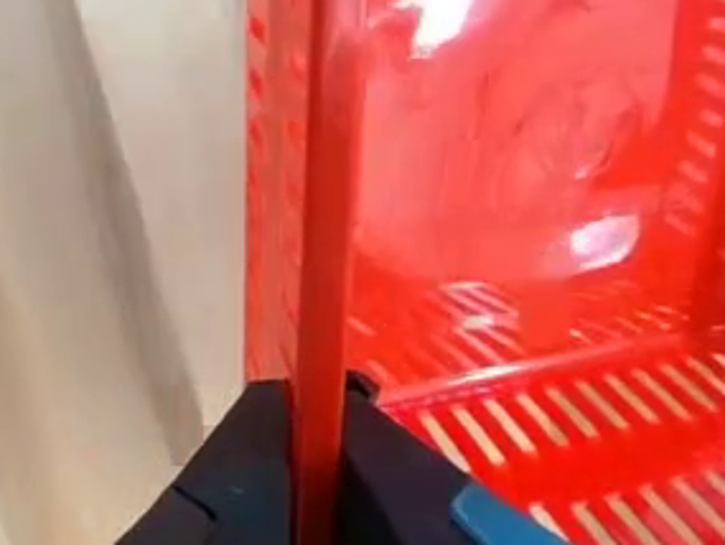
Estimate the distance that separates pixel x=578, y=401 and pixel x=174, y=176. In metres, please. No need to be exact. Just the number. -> 0.12
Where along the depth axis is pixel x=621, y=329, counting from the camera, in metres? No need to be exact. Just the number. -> 0.25
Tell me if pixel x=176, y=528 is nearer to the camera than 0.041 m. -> no
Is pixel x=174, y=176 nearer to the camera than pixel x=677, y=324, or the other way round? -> pixel x=174, y=176
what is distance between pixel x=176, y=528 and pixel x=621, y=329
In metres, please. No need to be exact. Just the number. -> 0.20
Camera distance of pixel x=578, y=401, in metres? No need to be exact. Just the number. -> 0.23
